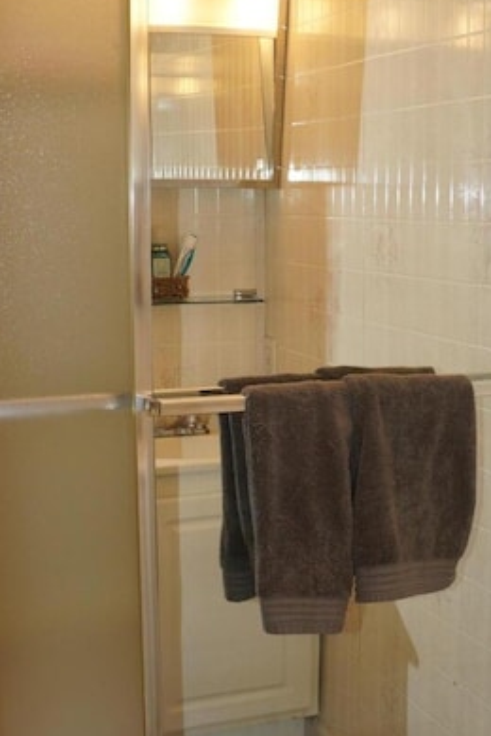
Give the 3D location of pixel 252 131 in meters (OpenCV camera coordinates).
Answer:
(0.01, -0.40, 2.13)

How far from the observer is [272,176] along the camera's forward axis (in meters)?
2.18

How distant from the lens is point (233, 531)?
1.98m

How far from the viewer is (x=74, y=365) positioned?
6.19ft

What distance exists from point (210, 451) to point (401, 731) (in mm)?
717

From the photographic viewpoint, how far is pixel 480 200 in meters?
2.18

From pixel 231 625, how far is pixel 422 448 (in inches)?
17.6

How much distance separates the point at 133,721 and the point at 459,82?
1.24m

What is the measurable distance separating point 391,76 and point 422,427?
24.6 inches

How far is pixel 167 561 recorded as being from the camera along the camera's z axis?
199 centimetres

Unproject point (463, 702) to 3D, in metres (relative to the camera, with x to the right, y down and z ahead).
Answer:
(0.42, 0.64, 2.26)

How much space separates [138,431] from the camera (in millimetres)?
1907

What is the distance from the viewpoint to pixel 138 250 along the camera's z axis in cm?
188

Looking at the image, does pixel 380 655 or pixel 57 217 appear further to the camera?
pixel 380 655

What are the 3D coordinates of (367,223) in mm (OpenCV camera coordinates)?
(225, -263, 2247)

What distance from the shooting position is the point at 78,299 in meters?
1.88

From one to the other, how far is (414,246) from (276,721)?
901 millimetres

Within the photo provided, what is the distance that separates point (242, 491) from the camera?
1967mm

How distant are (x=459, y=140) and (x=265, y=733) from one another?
1.12 metres

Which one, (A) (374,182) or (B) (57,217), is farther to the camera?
(A) (374,182)
